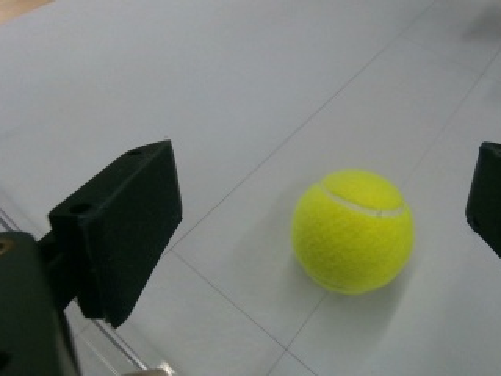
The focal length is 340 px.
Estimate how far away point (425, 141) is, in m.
0.278
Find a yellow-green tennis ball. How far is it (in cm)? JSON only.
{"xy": [351, 216], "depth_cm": 16.2}
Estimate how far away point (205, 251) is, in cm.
21.1
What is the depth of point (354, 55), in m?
0.332
